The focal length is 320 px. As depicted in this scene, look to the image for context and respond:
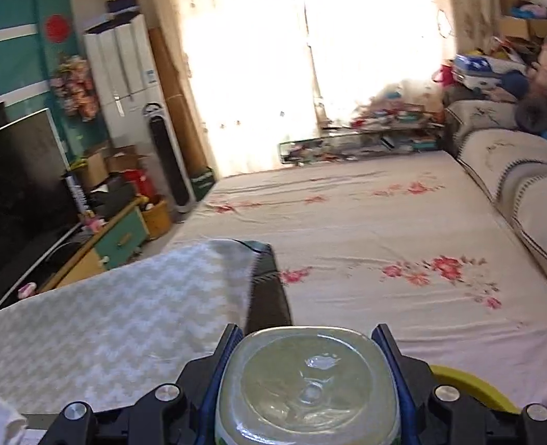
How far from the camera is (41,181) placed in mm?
1645

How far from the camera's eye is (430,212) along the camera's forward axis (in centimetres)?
140.3

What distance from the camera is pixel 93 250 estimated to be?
5.643 ft

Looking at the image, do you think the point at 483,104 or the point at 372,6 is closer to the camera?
the point at 483,104

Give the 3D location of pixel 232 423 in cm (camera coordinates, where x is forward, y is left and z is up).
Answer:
(6.8, 1.2, -5.0)

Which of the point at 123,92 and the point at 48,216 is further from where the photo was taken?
the point at 123,92

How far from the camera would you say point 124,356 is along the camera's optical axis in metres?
0.32

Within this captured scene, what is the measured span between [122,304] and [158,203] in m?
2.15

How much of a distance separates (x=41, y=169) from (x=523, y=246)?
103.31 inches

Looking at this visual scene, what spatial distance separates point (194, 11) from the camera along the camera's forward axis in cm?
229.9

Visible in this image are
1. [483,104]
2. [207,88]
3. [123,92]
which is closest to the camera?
[483,104]

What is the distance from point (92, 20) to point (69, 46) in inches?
10.95

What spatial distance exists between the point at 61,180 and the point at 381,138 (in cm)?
230.2

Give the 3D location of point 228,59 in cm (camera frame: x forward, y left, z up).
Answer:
(247.8, 40.8, 140.2)

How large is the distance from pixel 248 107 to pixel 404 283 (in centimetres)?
213.2

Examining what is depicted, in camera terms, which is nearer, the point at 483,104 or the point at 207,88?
the point at 483,104

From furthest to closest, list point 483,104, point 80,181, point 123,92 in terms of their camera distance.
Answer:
1. point 123,92
2. point 80,181
3. point 483,104

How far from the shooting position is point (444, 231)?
1245mm

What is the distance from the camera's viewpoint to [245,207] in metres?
1.95

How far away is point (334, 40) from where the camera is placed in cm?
224.4

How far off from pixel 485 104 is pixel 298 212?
52.45 inches

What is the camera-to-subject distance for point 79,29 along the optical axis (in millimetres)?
1966

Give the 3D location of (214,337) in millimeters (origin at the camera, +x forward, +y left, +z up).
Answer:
(306, 62, -115)
